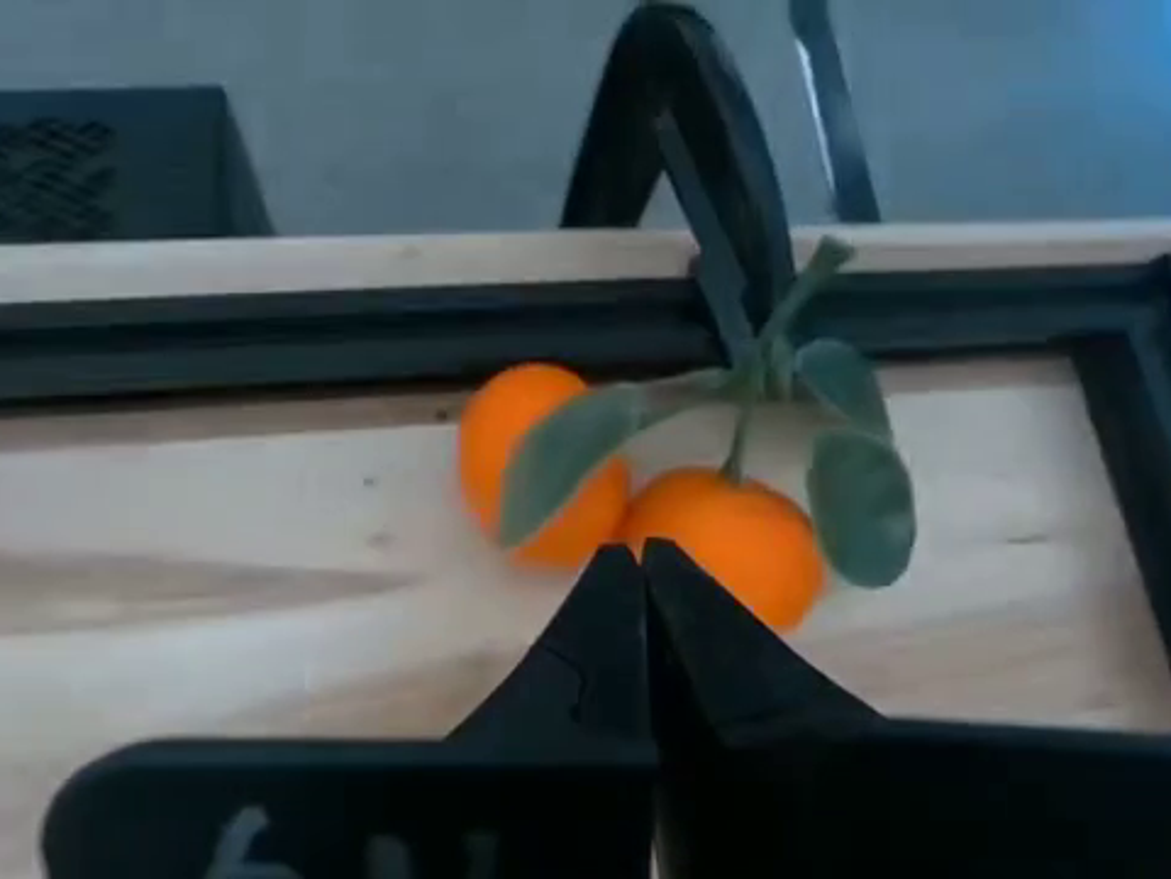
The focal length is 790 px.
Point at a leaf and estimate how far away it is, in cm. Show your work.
Position in the image: (862, 489)
Edges: (814, 514), (910, 500)
Apparent span = sqrt((910 - 814)**2 + (514 - 500)**2) = 97 px
Real span ~ 2.1 cm
Distance from the camera = focal length * real span / apparent span = 790 * 2.1 / 97 = 17.1 cm
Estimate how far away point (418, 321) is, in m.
0.190
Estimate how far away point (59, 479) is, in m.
0.180
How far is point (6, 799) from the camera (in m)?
0.161
